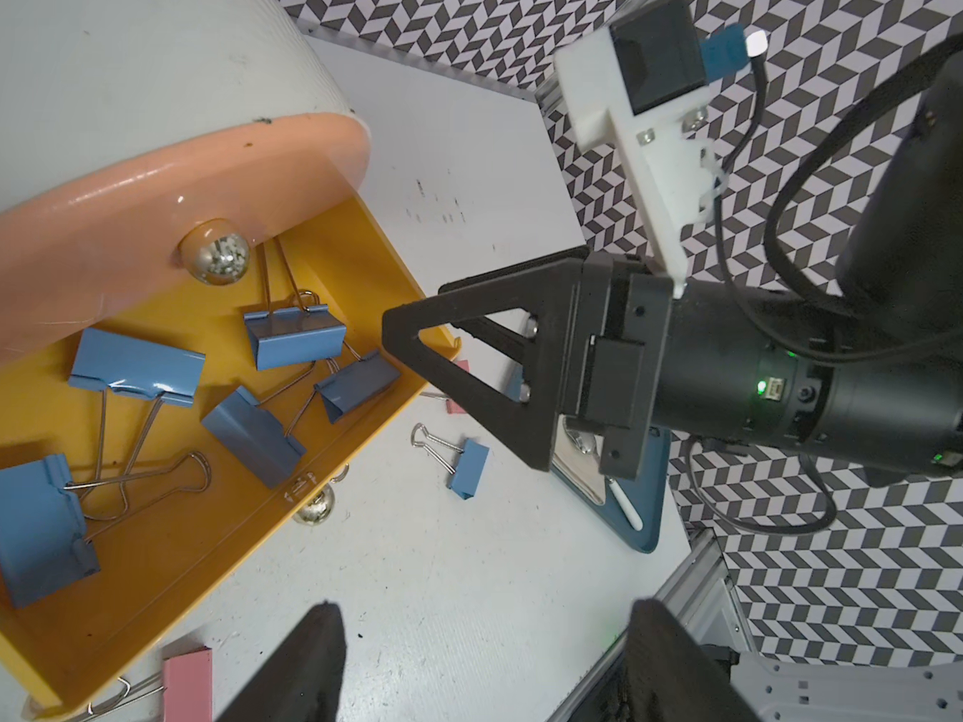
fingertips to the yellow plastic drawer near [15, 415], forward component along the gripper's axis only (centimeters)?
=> 11.0 centimeters
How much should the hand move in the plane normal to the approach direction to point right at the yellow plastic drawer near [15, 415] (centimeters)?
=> 19.5 centimeters left, 3.3 centimeters down
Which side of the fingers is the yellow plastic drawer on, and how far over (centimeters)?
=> 19.5 centimeters left
